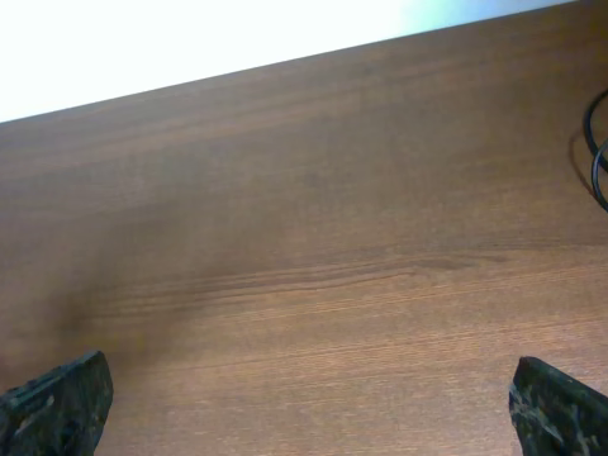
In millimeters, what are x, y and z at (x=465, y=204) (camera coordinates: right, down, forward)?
(192, -28, 483)

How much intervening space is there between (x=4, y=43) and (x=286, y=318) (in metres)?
0.611

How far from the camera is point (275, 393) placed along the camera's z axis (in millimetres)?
412

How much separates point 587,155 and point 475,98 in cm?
16.2

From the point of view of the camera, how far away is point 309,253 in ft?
1.600

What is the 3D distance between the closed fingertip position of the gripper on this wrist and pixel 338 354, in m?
0.340

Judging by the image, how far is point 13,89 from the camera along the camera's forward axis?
70.3cm

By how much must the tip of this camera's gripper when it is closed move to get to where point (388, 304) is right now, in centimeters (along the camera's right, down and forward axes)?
(8.8, 4.7, 34.2)

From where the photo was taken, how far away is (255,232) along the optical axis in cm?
51.9

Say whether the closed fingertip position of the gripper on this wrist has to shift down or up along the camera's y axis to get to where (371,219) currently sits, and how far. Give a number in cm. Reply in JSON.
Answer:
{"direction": "up", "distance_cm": 4.5}

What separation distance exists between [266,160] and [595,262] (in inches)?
16.26

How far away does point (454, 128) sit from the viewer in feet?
1.798

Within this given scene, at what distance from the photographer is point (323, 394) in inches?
15.83

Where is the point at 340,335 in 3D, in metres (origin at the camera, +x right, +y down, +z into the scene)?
(0.038, 0.112, 0.430)

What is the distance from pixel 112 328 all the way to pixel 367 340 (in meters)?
0.298

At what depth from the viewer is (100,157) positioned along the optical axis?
65.1 cm

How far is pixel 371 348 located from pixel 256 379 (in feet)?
0.401

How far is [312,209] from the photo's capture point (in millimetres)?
520

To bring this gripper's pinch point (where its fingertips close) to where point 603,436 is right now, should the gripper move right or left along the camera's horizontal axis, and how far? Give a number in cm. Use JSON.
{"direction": "right", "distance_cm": 4.7}

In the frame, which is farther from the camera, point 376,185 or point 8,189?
point 8,189

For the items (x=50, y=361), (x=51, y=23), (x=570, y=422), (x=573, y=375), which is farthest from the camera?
(x=51, y=23)

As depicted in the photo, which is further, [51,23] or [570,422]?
[51,23]

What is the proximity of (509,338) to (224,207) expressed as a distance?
36.9 centimetres

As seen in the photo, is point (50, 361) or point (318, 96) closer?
point (50, 361)

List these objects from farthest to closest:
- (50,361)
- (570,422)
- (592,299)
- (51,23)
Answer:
(51,23) → (50,361) → (592,299) → (570,422)

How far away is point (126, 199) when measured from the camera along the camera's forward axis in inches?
23.29

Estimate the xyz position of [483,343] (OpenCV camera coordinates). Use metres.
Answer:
(0.176, 0.114, 0.398)
